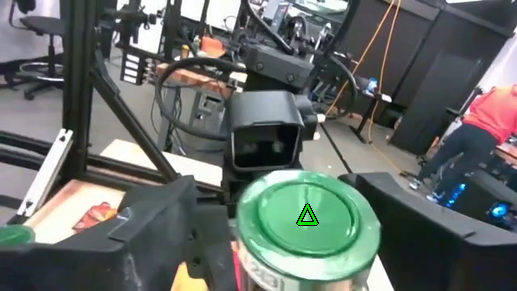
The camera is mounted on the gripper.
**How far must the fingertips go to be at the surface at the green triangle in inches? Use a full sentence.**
The straight-line distance between the gripper tips and the surface at the green triangle is 1.2 inches.

